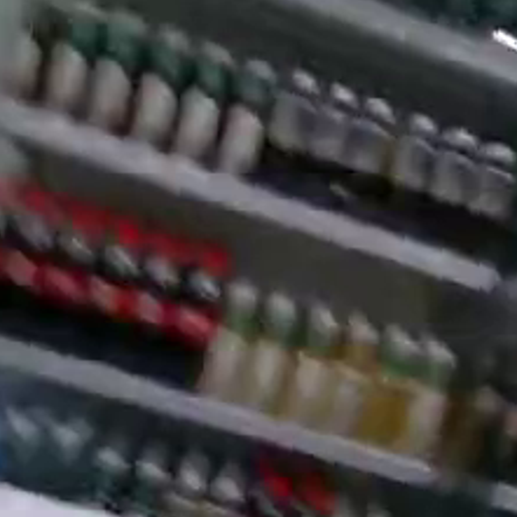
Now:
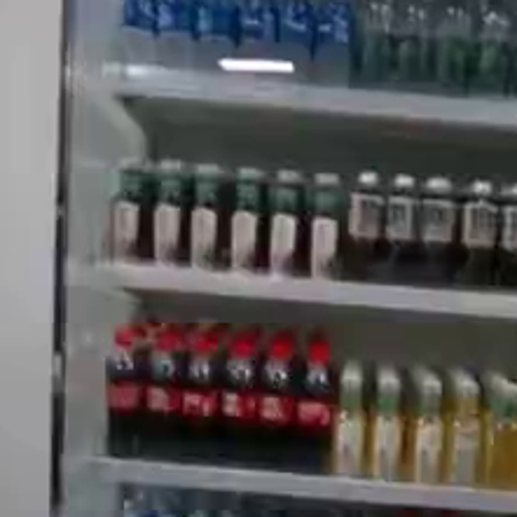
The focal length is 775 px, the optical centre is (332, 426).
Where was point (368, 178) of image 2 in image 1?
[303, 79]
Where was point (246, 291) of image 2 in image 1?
[148, 172]
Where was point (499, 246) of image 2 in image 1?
[428, 192]
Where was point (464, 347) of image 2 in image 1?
[368, 291]
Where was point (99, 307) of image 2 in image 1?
out of view
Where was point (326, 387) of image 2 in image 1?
[213, 299]
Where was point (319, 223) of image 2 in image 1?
[239, 115]
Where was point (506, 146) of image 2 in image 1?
[459, 86]
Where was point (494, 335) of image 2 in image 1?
[402, 286]
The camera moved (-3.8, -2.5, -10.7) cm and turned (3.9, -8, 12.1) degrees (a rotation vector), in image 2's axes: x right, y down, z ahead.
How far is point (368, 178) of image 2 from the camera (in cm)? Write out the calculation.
In image 1: (303, 79)
Lens distortion: small
With the camera's turn undone = (303, 79) rotated by (-3.9, 8, -12.1) degrees = (345, 143)
Disparity in y = 143 - 178 = -35 px
Pixels from centre = 143 - 426 = -283 px
Depth = (focal length × move down - pixels from centre × move ahead) / disparity = (775 × (-2.5) - (-283) × (-10.7)) / (-35) = (-1937.5 - 3028.1) / (-35) = -4965.6 / (-35) = 141.9 cm
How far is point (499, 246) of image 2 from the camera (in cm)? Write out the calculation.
In image 1: (428, 192)
Lens distortion: small
With the camera's turn undone = (428, 192) rotated by (-3.9, 8, -12.1) degrees = (490, 217)
Disparity in y = 217 - 246 = -29 px
Pixels from centre = 217 - 426 = -209 px
Depth = (focal length × move down - pixels from centre × move ahead) / disparity = (775 × (-2.5) - (-209) × (-10.7)) / (-29) = (-1937.5 - 2236.3) / (-29) = -4173.8 / (-29) = 143.9 cm
